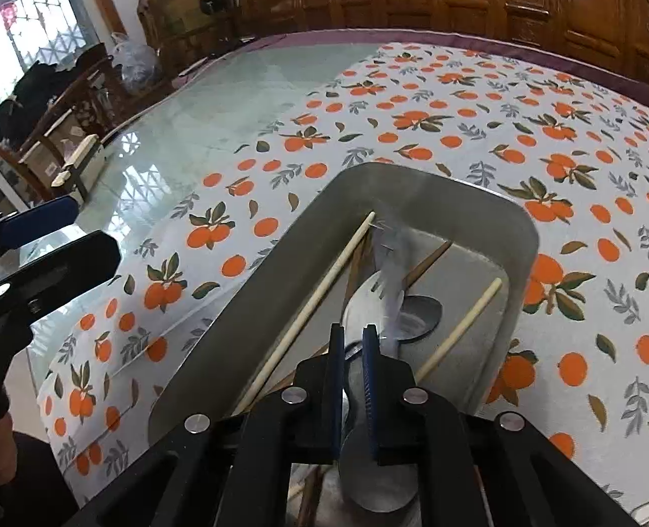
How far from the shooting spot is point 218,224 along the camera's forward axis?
27.2 centimetres

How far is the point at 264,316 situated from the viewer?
174 millimetres

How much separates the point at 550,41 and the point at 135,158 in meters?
1.232

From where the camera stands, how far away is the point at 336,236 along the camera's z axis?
8.13 inches

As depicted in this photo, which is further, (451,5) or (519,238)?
(451,5)

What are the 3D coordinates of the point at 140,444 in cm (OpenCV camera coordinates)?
(-13.4, 12.8, 16.5)

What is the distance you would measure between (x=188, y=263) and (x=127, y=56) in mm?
1802

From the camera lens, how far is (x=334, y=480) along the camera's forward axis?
0.133 metres

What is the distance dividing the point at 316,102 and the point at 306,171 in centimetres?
15.5

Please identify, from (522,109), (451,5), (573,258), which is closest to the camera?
(573,258)

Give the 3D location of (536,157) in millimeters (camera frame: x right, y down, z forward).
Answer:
(196, -100, 228)

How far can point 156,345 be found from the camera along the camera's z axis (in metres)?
0.210

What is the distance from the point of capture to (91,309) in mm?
256

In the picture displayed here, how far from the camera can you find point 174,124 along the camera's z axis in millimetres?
500

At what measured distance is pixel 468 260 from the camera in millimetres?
185

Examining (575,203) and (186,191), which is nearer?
(575,203)

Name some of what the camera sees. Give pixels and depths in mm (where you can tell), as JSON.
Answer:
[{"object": "metal spoon", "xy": [378, 478]}, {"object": "steel tray", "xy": [277, 267], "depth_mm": 168}]
